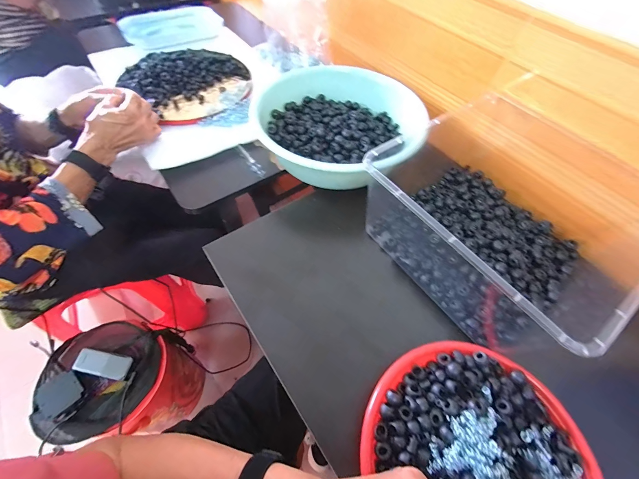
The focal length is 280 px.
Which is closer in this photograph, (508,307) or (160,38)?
(508,307)

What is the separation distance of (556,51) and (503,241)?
26.8cm

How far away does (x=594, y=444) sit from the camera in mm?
557

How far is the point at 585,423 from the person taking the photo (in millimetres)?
576

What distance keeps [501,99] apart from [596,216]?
9.13 inches

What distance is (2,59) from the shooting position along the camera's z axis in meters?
0.933

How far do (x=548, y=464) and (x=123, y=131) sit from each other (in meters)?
0.726

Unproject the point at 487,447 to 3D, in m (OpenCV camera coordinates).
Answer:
(0.167, 0.206, 0.281)

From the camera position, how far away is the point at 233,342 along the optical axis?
1.024m

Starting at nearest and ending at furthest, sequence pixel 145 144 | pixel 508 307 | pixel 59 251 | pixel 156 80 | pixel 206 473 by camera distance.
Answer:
pixel 206 473 < pixel 508 307 < pixel 59 251 < pixel 145 144 < pixel 156 80

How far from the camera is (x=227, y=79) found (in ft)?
2.236

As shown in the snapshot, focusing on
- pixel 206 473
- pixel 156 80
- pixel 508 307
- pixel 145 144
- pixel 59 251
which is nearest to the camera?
pixel 206 473

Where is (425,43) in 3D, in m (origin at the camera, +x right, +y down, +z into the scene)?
(0.218, -0.402, 0.582)

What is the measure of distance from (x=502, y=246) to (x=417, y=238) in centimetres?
11.6

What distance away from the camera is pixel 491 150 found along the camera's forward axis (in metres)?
0.515

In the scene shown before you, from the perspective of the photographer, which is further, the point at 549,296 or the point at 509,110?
the point at 509,110

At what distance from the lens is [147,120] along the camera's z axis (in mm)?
511

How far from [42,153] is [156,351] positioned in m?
0.508

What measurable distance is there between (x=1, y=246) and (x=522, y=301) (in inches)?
24.18

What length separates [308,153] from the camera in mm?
498

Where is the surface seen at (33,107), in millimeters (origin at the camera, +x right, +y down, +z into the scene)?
(-756, -350, 751)

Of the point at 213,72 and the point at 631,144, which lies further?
the point at 213,72

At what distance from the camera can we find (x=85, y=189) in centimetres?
45.3
